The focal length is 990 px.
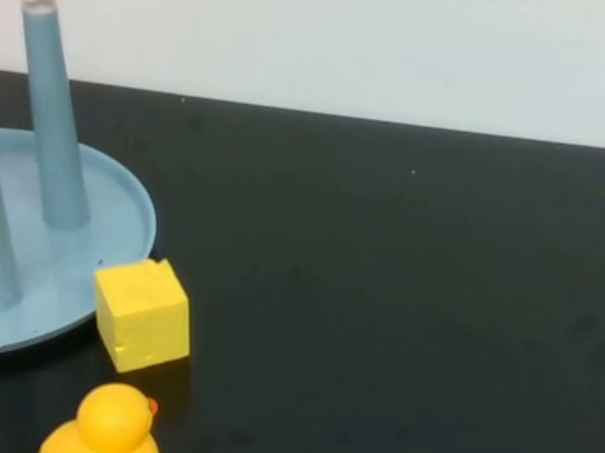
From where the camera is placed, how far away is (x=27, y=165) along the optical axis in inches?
19.01

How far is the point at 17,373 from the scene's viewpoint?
1.260 feet

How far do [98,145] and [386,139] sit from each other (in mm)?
151

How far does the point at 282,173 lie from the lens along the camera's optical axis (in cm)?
50.7

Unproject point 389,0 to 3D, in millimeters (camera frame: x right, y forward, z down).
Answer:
(46, 525, -117)

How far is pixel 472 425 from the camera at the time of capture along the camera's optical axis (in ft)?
1.25

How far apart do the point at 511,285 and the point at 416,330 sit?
58 mm

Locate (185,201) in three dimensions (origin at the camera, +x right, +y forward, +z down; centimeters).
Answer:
(-5.6, 48.1, -1.2)

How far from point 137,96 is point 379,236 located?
0.543ft

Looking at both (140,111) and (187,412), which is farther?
(140,111)

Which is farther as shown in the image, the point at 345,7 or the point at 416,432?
the point at 345,7

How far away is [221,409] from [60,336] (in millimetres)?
75

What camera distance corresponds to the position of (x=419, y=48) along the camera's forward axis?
1.764 feet

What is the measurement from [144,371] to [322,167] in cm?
16.7

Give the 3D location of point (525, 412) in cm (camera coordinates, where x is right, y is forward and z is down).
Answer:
(8.8, 38.8, 7.4)

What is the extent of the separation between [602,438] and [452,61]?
23.7 cm

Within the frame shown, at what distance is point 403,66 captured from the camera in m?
0.54

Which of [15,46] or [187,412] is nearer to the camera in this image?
[187,412]

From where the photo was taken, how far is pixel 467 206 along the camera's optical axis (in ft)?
1.64

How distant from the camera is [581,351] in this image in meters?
0.42

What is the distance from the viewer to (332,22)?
0.54m
